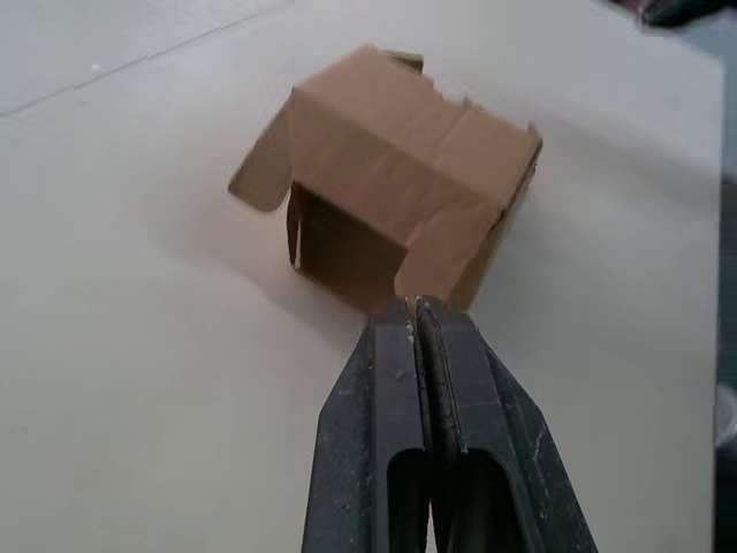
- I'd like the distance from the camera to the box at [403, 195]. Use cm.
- 18.0 centimetres
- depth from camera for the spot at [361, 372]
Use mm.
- 69 millimetres
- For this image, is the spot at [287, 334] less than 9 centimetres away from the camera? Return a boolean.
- false
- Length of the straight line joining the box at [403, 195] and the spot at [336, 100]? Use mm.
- 49 millimetres
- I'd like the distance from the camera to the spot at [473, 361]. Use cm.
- 6.8 centimetres
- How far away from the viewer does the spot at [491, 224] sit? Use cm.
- 17.4 centimetres
